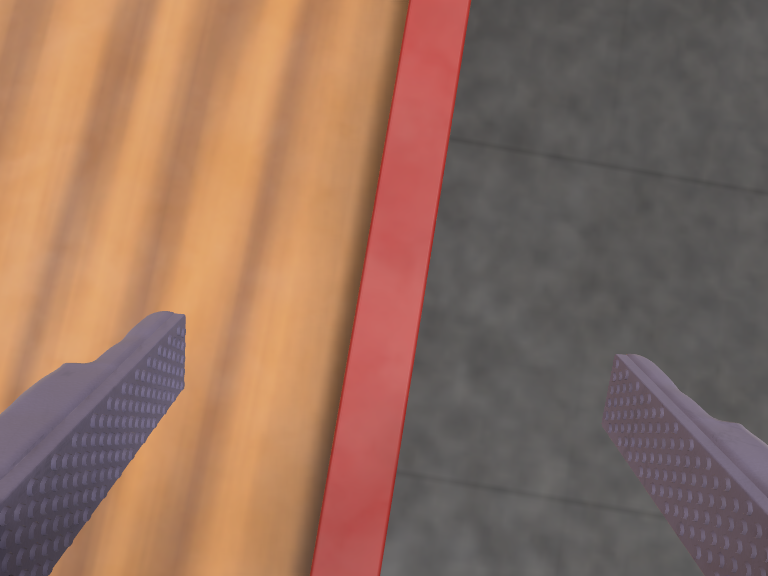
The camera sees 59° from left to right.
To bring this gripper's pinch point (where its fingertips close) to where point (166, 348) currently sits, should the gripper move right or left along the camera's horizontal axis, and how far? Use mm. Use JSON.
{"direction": "left", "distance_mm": 63}

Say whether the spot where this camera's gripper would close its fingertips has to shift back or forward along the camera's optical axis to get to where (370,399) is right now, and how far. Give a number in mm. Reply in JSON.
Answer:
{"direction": "forward", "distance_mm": 95}

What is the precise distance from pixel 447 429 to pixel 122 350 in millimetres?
1041

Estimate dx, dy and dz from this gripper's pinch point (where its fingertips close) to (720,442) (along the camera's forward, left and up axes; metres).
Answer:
(-0.058, -0.069, -0.009)

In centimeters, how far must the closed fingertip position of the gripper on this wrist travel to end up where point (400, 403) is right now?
9.9

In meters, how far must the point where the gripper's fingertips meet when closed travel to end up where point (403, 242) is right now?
0.115

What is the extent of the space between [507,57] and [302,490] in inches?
43.78

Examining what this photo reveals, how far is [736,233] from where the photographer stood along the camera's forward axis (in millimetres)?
1235

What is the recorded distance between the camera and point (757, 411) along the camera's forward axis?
119.1 cm

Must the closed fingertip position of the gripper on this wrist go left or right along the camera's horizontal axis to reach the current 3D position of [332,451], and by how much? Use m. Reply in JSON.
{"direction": "left", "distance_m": 0.027}

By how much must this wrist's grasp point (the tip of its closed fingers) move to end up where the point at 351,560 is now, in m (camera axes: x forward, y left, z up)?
(0.085, 0.018, -0.092)

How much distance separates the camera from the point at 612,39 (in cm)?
127.9

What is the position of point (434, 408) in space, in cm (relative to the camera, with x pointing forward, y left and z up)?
(117.2, -8.7, -20.8)

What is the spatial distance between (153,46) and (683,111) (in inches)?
45.40

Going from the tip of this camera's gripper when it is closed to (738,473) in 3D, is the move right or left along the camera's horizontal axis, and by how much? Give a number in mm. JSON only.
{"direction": "right", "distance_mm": 67}

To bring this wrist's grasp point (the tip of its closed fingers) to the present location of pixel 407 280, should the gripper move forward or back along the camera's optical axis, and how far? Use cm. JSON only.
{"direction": "forward", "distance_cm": 10.3}

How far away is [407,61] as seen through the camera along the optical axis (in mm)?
324

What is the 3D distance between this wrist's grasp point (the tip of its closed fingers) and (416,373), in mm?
982

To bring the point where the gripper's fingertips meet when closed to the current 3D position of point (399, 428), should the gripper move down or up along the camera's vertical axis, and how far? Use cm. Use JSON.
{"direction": "down", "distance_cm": 3.7}

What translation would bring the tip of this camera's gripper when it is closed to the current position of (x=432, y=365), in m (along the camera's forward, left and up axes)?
(0.975, -0.080, -0.110)
